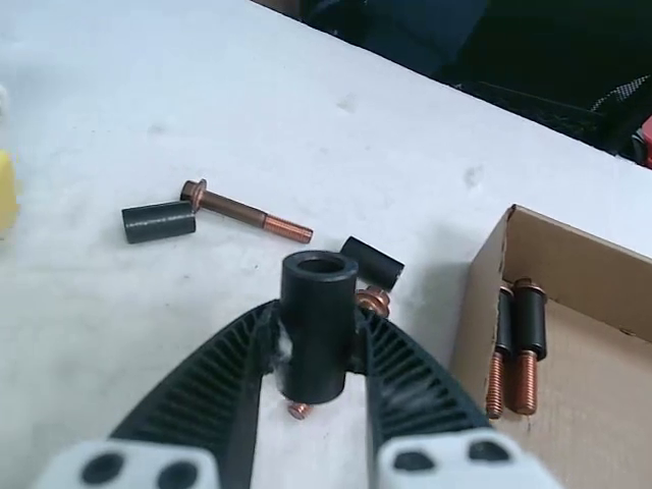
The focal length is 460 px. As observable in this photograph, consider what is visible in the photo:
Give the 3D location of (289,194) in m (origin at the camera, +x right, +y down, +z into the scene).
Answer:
(-0.028, -0.031, 0.280)

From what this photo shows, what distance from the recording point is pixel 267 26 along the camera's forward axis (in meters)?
0.413

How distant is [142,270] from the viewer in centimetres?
22.4

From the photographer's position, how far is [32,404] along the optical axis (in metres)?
0.176

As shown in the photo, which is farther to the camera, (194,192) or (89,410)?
(194,192)

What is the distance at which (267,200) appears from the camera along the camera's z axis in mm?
272

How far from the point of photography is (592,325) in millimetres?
262

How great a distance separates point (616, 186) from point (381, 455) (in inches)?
14.79

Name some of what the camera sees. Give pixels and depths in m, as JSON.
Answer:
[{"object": "upright black sleeve", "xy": [321, 295], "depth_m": 0.119}]

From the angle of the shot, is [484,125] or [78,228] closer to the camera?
[78,228]

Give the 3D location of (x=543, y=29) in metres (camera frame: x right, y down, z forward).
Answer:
(0.254, -0.263, 0.562)

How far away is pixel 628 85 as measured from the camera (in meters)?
0.609

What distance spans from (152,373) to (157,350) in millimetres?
10

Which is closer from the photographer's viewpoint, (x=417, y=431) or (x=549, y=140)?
(x=417, y=431)

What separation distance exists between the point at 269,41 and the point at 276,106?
98 millimetres

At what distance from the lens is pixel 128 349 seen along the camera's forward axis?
0.650ft

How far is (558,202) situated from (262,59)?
25.5 cm

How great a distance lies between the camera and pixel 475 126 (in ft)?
1.243
